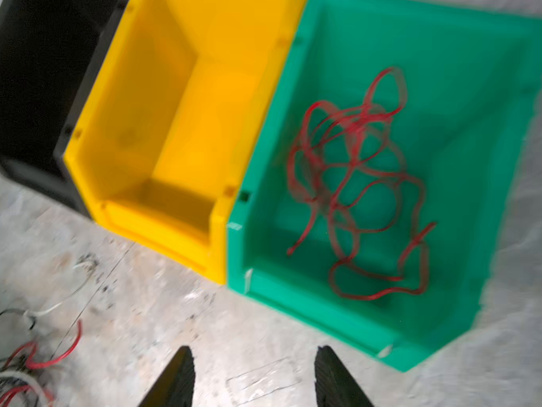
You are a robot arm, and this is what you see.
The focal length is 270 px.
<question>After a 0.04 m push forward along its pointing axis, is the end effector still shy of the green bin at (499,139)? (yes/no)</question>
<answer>yes</answer>
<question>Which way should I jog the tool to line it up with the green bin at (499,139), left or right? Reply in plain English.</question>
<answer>Aligning the TCP with the green bin at (499,139) requires a shift to the right.</answer>
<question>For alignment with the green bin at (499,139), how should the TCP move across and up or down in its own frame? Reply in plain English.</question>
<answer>Aligning the claw with the green bin at (499,139) in the tool frame takes 0.114 m to the right and 0.059 m up.</answer>
